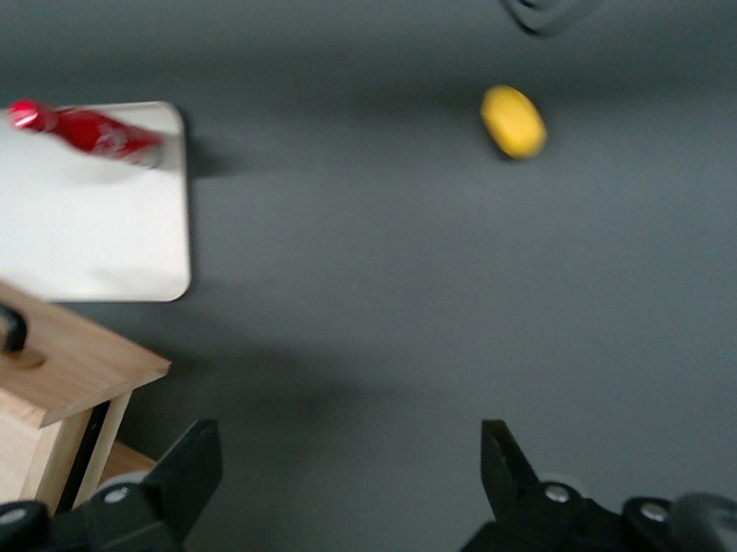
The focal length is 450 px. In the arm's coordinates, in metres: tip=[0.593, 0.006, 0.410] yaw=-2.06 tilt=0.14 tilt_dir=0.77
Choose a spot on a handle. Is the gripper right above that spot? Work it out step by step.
Handle: pixel (16, 324)
Going straight down, the gripper lands at: (411, 288)
Gap right in the image ≈ -0.282 m
Gap up in the image ≈ 0.007 m, ignoring height (the point only appears below the landing spot because of the viewpoint)
Image right, in the arm's axes = (cos(yaw), sin(yaw)) = (cos(-2.06), sin(-2.06)) = (-0.470, -0.883)
Image up, in the arm's axes = (-sin(yaw), cos(yaw)) = (0.883, -0.470)
Move = gap right × image right + gap up × image up = -0.282 × (-0.470, -0.883) + 0.007 × (0.883, -0.470) = (0.139, 0.246) m
Target = tip + move = (0.593, 0.006) + (0.139, 0.246) = (0.732, 0.252) m
Length of the move = √(0.139² + 0.246²) = 0.283 m
Lined up (within 0.02 m)? 0.283 ≥ 0.02, so no
